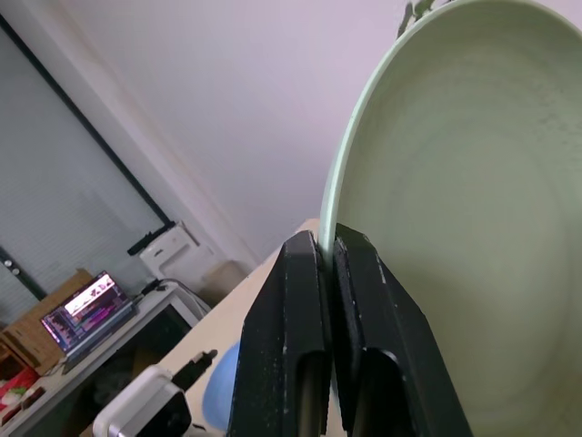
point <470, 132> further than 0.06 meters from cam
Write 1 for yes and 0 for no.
1
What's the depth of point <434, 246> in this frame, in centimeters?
12.6 centimeters
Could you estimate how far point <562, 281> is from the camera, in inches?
6.1 inches
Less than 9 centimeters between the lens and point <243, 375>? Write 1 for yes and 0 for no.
1
